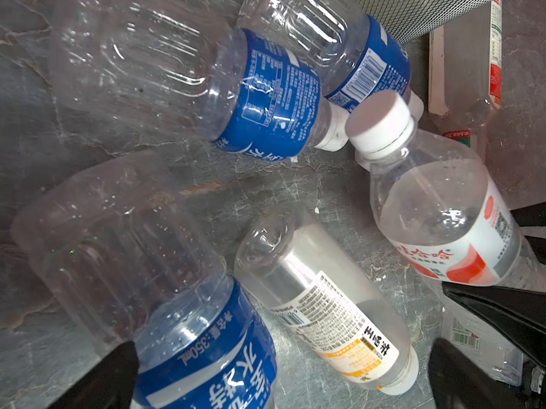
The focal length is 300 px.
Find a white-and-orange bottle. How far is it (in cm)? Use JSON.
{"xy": [324, 314], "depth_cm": 16.5}
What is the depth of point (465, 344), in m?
0.278
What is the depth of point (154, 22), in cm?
12.2
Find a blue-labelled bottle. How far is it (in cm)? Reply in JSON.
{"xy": [202, 365], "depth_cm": 11.8}
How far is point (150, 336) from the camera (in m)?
0.115
